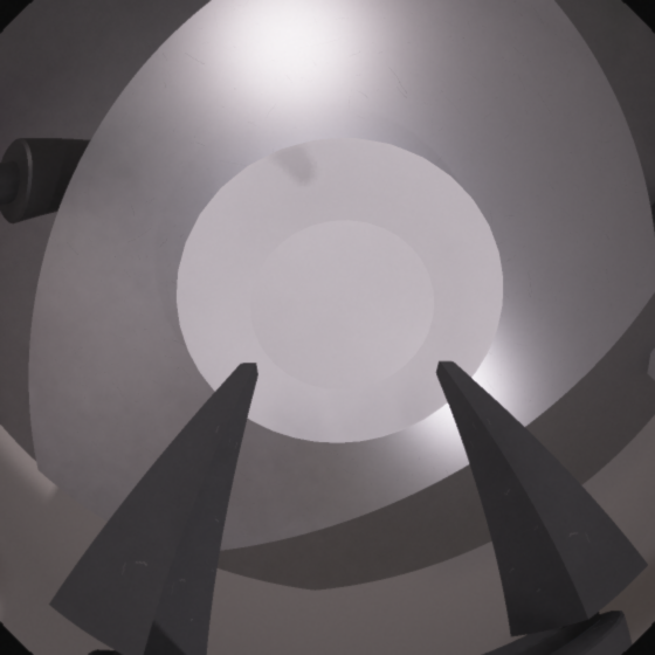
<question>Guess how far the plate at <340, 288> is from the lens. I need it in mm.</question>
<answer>190 mm</answer>
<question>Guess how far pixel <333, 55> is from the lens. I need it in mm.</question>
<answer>116 mm</answer>
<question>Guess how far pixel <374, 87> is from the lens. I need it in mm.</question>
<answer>128 mm</answer>
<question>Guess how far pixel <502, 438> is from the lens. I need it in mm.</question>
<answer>72 mm</answer>
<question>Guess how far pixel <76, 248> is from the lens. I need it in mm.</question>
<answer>168 mm</answer>
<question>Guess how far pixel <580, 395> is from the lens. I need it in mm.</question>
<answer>1213 mm</answer>
